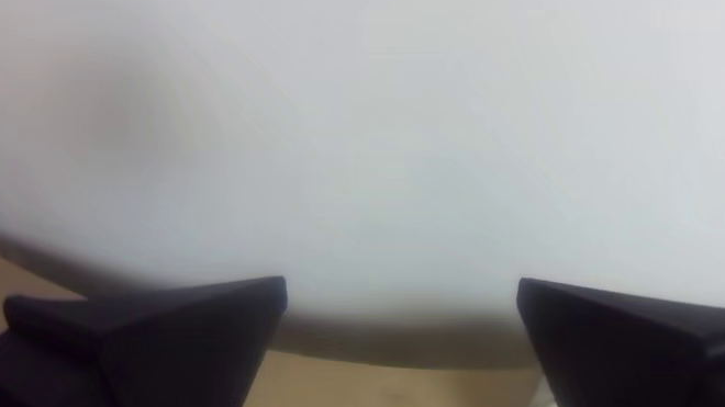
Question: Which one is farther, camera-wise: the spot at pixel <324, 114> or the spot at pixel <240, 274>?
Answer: spot at pixel <240, 274>

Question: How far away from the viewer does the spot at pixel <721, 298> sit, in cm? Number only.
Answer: 41.6

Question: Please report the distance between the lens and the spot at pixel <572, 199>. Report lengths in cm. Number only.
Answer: 37.9

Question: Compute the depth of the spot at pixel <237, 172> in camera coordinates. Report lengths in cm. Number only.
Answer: 43.0

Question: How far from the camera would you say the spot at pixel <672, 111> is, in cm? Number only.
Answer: 29.9

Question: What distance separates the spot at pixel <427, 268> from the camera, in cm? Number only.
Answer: 46.0

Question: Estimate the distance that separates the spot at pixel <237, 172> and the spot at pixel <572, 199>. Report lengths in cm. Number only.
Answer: 38.9

